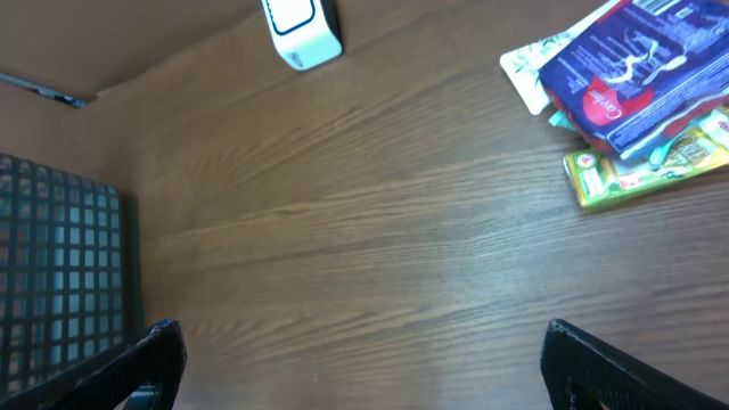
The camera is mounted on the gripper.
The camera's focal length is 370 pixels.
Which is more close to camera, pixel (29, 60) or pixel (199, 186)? Looks like pixel (199, 186).
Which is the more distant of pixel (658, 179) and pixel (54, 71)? I'd go with pixel (54, 71).
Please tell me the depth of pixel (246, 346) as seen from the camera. 55.5 cm from the camera.
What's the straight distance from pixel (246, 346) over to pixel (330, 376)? Somewhere around 15.2 cm.
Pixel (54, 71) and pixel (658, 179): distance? I'd say 110.8 cm.
